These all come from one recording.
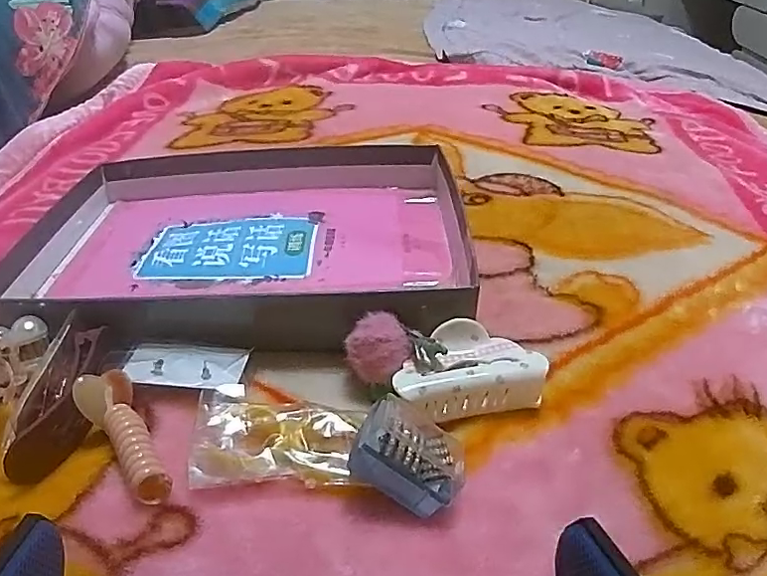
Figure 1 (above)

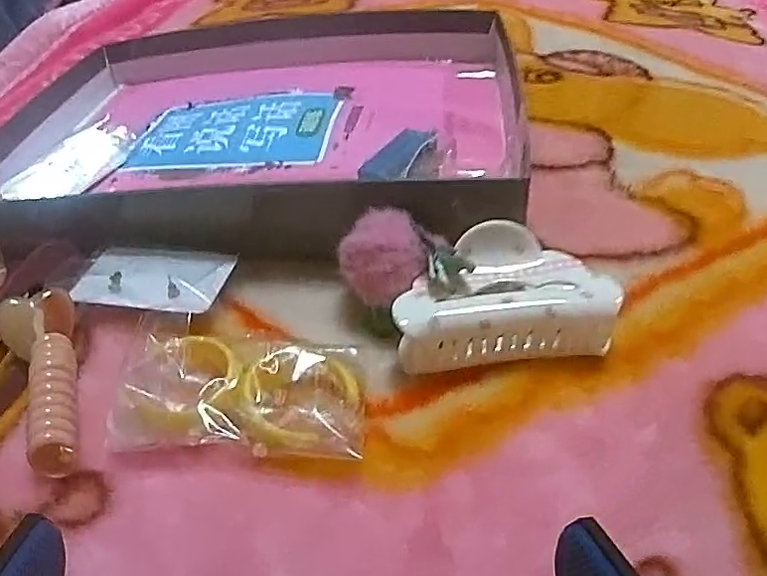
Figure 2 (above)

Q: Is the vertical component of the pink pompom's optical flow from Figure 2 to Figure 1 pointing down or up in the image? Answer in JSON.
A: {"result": "down"}
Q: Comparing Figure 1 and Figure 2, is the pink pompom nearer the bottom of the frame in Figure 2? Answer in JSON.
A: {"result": "no"}
